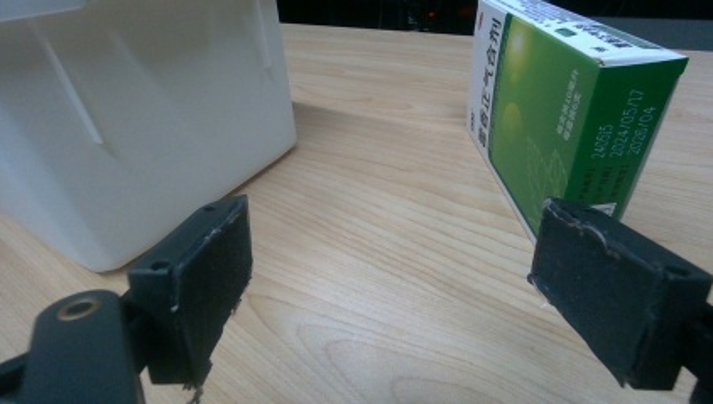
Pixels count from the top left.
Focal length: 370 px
Input: Check whether the spot at (283, 75) lies at a greater depth than the green-and-white carton at (573, 109).
Output: Yes
Input: Please tell me the depth of the spot at (614, 78) as seen from the camera. In cm, please. Tell me briefly.
Output: 12.0 cm.
Input: I'm trying to figure out if the spot at (313, 178) or the spot at (531, 330) is closer to the camera. Which? Answer in a sentence.
Output: The spot at (531, 330) is closer to the camera.
Input: Please estimate how far the spot at (43, 174) lies from the green-and-white carton at (573, 109). In cm, please. Tell me briefly.
Output: 20.6 cm
Input: What's the distance to the spot at (480, 303) from the camera position in cm? Tell me briefly.
Output: Looks like 15.9 cm.
